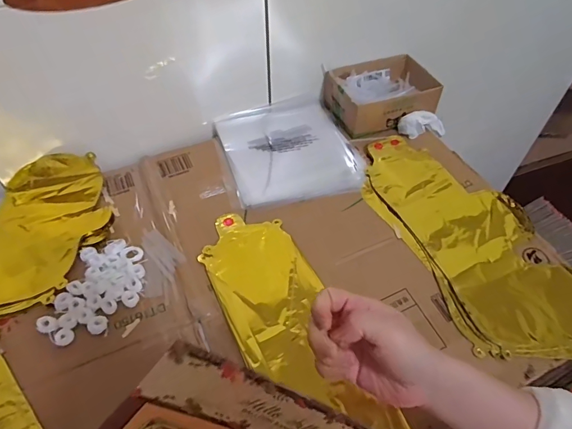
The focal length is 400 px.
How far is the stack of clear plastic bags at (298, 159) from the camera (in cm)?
70.0
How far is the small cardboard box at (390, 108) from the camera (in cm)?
75.7
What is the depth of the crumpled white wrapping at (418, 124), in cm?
74.9
